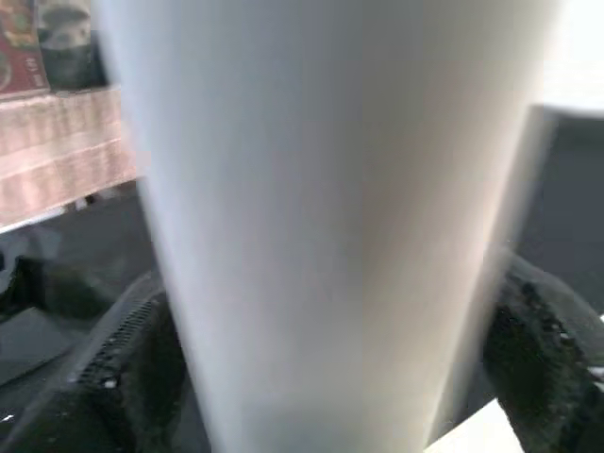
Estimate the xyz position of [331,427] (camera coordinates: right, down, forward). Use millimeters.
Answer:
(5, 33, 62)

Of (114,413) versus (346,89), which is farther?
(114,413)

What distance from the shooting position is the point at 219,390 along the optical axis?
0.064 metres

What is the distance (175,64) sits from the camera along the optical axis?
1.58 inches

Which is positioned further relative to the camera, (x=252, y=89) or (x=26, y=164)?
(x=26, y=164)

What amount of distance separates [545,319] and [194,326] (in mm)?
59

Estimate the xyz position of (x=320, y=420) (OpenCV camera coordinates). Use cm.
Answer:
(0.3, 3.1, 6.1)

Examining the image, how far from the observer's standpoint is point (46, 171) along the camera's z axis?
0.624 meters

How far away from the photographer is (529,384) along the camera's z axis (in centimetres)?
6.6

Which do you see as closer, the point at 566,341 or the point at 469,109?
the point at 469,109

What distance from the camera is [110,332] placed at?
65 millimetres

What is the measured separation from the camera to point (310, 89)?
0.036 metres

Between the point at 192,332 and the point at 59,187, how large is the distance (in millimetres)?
714

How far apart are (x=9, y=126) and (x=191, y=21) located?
0.694 m

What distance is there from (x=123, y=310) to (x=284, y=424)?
3.5 centimetres

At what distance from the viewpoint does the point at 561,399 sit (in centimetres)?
6.0

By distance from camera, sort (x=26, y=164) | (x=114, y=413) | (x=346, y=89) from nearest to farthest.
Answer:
1. (x=346, y=89)
2. (x=114, y=413)
3. (x=26, y=164)

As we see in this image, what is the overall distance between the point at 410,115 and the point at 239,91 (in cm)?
1.7

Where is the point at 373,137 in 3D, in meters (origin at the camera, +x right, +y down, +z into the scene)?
(0.007, -0.009, 0.038)

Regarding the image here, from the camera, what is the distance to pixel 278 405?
0.060 m

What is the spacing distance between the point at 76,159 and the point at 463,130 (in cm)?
74.9

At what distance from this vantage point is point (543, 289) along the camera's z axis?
2.69 inches

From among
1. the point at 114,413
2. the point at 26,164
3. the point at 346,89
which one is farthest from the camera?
the point at 26,164
